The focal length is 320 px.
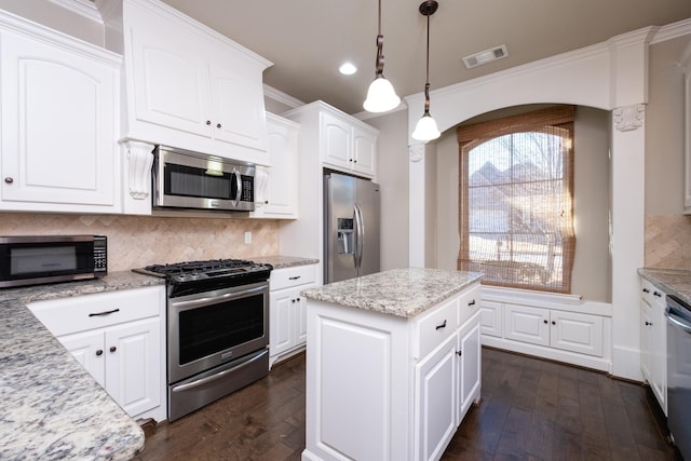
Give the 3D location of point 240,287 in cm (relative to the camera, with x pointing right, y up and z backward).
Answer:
(-80, -43, -239)

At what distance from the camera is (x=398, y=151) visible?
3.95 meters

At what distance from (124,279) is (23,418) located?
5.71 ft

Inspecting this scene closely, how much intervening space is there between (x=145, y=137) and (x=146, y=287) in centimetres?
97

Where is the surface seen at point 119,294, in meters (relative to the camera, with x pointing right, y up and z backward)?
(-1.31, -0.37, -1.83)

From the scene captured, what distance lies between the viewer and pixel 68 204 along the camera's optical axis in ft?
6.12

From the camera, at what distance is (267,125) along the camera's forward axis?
3.04 m

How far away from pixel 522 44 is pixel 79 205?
348 cm

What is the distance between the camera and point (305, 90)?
11.5 feet

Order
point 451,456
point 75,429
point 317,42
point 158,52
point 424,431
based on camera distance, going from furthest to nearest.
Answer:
point 317,42, point 158,52, point 451,456, point 424,431, point 75,429

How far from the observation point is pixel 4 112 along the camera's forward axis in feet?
5.44

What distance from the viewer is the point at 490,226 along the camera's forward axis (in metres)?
3.55

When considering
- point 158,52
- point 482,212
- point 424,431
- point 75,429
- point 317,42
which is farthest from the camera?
point 482,212

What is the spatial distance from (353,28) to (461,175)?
2047mm

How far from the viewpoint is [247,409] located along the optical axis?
2.17 meters

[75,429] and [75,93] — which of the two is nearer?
[75,429]

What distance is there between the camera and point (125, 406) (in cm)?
184

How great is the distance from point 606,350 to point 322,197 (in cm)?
291

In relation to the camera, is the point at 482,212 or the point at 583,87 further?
the point at 482,212

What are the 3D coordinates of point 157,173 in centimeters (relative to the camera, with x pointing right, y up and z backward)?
(-130, 40, -219)

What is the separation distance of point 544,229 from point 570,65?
1517mm

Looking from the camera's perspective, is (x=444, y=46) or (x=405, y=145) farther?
(x=405, y=145)

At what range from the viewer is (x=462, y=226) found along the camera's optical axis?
3.73m
